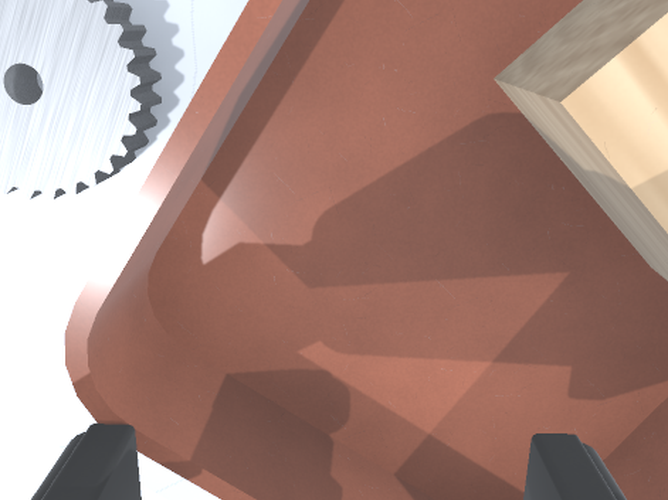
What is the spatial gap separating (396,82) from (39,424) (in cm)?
14.6

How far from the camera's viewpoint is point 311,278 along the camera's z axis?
0.544 feet

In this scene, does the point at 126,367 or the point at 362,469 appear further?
the point at 362,469

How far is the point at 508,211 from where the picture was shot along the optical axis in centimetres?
15.7

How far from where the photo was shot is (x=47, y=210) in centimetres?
16.7

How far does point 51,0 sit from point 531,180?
0.118 meters

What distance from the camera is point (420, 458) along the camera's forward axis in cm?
18.2

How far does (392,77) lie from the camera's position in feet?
0.485

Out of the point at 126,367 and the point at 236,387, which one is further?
the point at 236,387

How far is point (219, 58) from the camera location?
112mm

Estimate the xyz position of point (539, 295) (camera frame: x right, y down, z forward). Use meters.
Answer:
(0.054, 0.012, 0.164)

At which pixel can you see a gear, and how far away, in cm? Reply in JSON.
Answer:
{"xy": [74, 75], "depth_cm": 14.0}

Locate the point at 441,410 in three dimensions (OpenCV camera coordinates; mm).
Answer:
(30, 45, 177)

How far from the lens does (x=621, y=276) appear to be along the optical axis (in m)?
0.161

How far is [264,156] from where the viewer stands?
0.156 meters

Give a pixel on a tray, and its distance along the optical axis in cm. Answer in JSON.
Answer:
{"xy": [380, 268], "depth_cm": 16.4}

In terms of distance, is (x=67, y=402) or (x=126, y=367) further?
(x=67, y=402)

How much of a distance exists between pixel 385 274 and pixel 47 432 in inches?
4.55

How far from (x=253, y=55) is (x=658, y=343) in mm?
128
